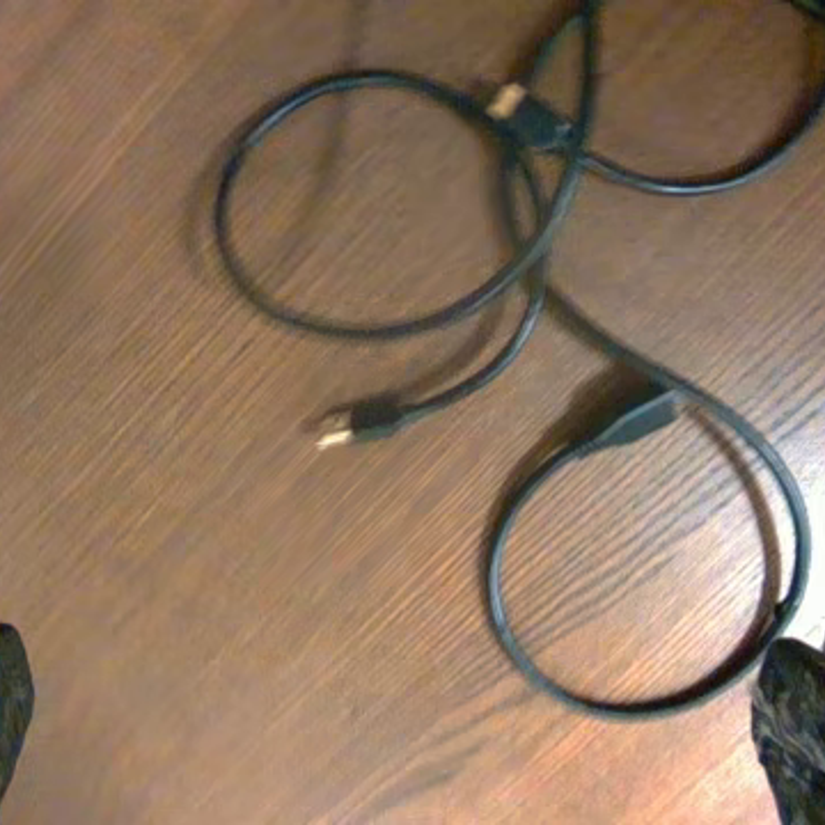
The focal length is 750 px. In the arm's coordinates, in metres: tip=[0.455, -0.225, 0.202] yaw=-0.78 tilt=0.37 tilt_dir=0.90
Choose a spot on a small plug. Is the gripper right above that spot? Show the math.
Small plug: at (367, 422)
Spot straight below the gripper: (425, 465)
Offset right in the image ≈ -0.023 m
Offset up in the image ≈ 0.018 m
Image right, in the arm's axes = (cos(yaw), sin(yaw)) = (cos(-0.78), sin(-0.78)) = (0.711, -0.703)
Image up, in the arm's axes = (-sin(yaw), cos(yaw)) = (0.703, 0.711)
Move = offset right × image right + offset up × image up = -0.023 × (0.711, -0.703) + 0.018 × (0.703, 0.711) = (-0.004, 0.029) m
Goal = tip + move = (0.455, -0.225) + (-0.004, 0.029) = (0.451, -0.196) m
Distance to move = √((-0.004)² + 0.029²) = 0.029 m
Lined up (within 0.02 m)? 0.029 ≥ 0.02, so no
